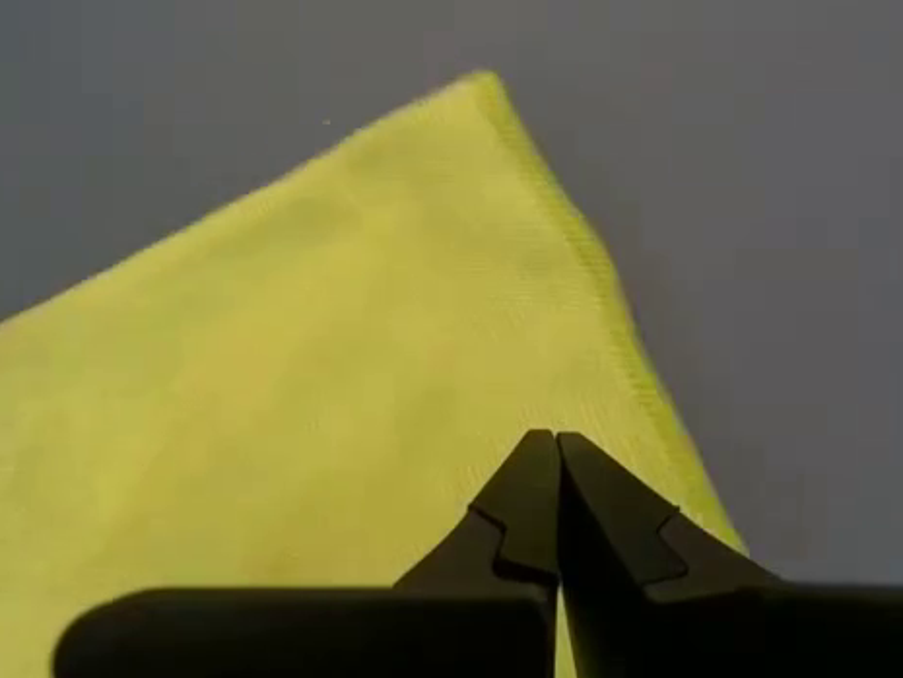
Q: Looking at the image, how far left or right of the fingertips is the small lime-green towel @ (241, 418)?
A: Left: 2.8 inches.
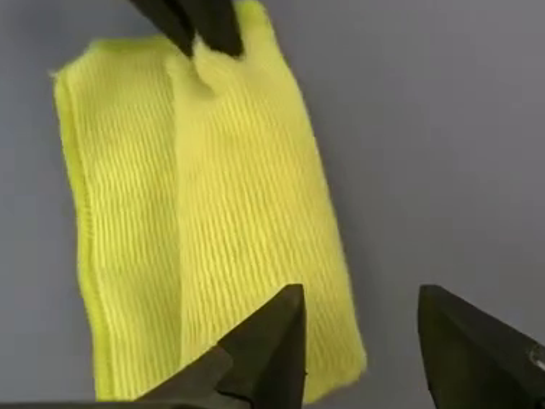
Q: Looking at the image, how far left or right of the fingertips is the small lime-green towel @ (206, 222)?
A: Left: 1.8 inches.
